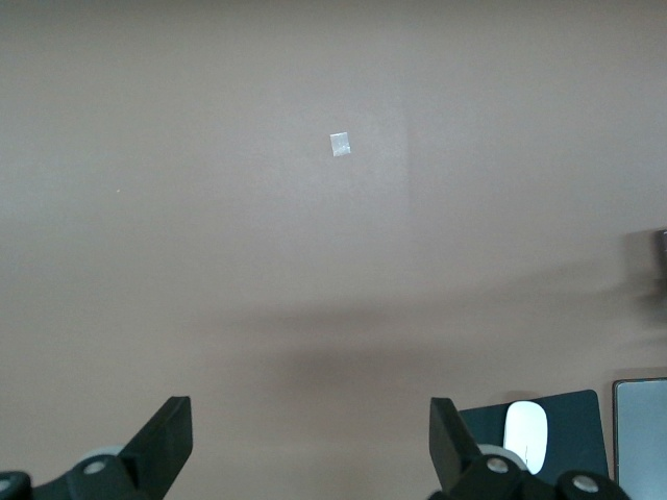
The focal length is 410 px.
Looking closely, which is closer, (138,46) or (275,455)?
(138,46)

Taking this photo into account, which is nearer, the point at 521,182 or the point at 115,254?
the point at 521,182

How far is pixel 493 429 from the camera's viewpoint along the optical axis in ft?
1.898

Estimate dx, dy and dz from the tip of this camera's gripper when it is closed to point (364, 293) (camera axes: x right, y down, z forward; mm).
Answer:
(49, -7, 410)

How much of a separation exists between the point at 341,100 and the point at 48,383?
61.1cm

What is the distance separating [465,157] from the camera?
1.787 feet

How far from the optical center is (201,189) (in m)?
0.567

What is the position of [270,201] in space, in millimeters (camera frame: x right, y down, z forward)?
(-93, -74, 565)

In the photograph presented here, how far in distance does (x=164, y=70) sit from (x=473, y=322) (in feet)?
1.819

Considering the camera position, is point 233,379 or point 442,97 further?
point 233,379

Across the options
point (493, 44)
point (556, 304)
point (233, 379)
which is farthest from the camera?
point (233, 379)

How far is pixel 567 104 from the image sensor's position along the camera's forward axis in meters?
0.530

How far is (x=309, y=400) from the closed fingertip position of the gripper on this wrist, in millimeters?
462

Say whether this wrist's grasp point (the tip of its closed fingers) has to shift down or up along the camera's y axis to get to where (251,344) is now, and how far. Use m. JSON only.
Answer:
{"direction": "down", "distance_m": 0.069}

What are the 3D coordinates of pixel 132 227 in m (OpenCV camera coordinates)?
(-0.294, -0.039, 0.579)

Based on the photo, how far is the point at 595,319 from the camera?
562 millimetres

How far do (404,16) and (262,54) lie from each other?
7.69 inches

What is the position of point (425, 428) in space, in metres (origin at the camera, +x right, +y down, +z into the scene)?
(0.131, 0.257, 0.592)

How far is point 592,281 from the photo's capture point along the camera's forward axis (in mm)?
557

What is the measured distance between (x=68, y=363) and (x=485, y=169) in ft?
2.214

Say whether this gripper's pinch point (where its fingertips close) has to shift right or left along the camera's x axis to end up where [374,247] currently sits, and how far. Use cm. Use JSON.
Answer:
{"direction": "right", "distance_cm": 6.3}

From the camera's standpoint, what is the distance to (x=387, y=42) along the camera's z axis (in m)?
0.531

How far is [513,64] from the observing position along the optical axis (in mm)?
527

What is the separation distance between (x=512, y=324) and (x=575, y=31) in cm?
39.6

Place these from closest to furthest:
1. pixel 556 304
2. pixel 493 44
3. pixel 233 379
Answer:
pixel 493 44
pixel 556 304
pixel 233 379

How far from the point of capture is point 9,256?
0.593 metres

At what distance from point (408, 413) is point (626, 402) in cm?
30.2
